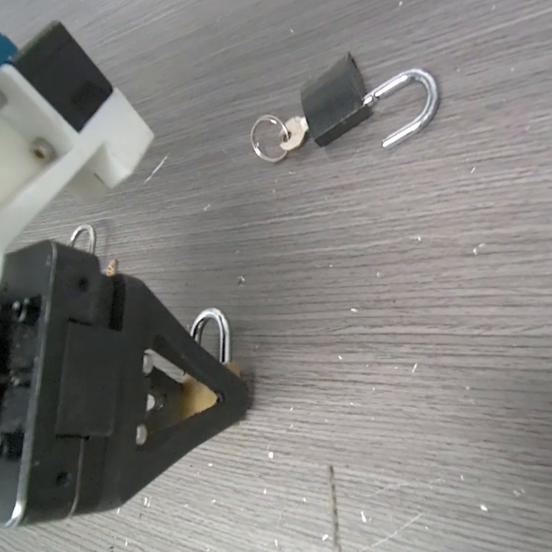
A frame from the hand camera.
How far should the jaws open to grab the black lock at (335, 107) in inches?

About 1.2 inches across.

